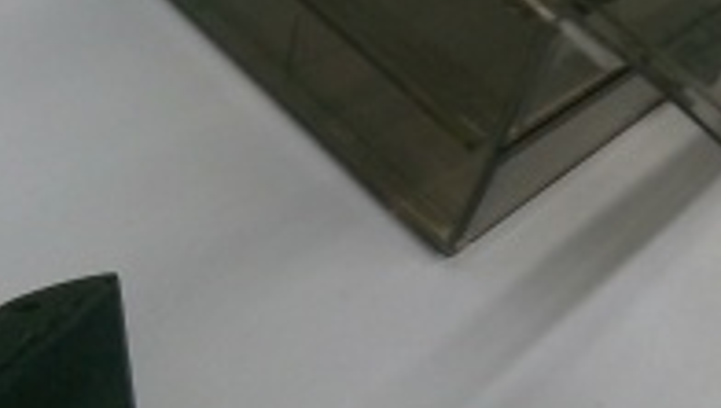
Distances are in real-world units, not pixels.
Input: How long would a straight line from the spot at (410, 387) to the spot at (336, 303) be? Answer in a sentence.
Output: It comes to 25 millimeters.
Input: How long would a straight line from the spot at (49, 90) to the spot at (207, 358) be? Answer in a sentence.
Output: It comes to 81 millimeters.
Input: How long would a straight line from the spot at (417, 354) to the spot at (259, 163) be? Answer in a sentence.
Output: It comes to 62 millimeters.
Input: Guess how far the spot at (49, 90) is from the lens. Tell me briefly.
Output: 201 millimeters, roughly.
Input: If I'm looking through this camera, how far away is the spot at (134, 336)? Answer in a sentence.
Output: It's 165 millimeters away.
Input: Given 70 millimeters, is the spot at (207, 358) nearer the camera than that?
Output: no
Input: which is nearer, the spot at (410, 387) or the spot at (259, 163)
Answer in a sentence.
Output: The spot at (410, 387) is closest.
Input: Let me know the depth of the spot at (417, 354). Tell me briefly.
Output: Maybe 176 millimeters.
